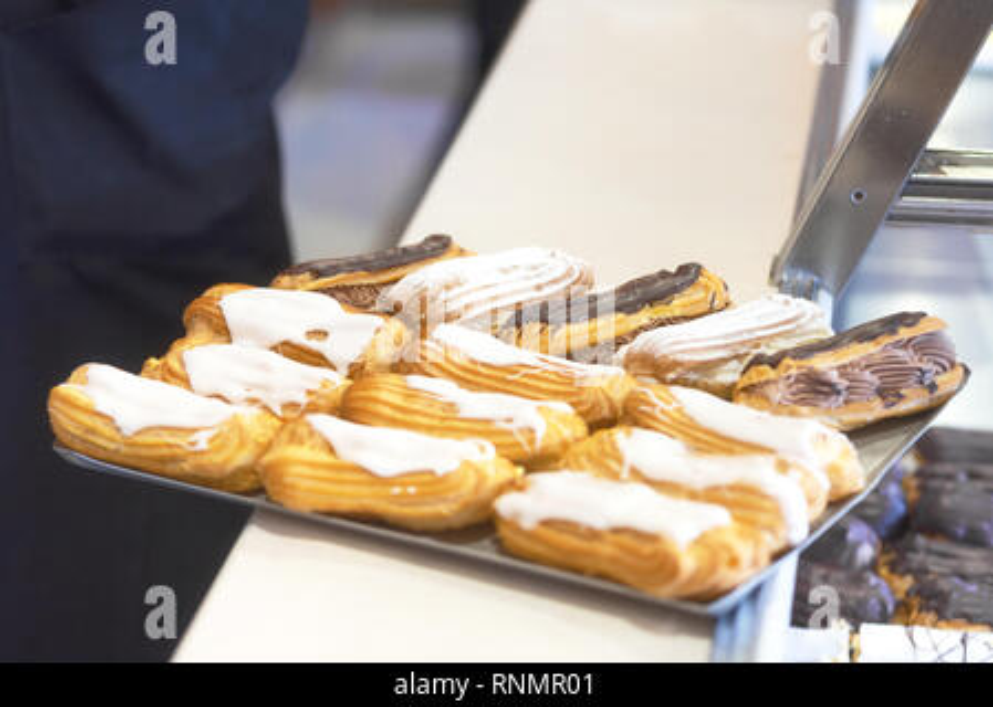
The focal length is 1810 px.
Q: Please compare the chocolate icing located at (609, 299) and the ridged pastry located at (629, 535) and say which is nearer to the camera.
A: the ridged pastry
Q: How far away from the viewer does the pastry tray located at (487, 542) sit?
A: ~84.2 centimeters
Q: Checking: how far is the chocolate-glazed eclair located at (859, 374) from my camera right now?
A: ~90.7 centimeters
Q: What's the depth of the white icing located at (609, 507) in this frame?
A: ~81.1 centimeters
Q: What's the distance to pixel (421, 431) from the camera position?
A: ~87.8 centimeters
Q: Where along the depth axis is pixel (319, 462), counting from the camera?
A: ~85.6 centimeters
Q: Depth reading at pixel (684, 372)?
A: ~93.4 centimeters
Q: camera to pixel (571, 277) distance pls
A: ~102.7 centimeters
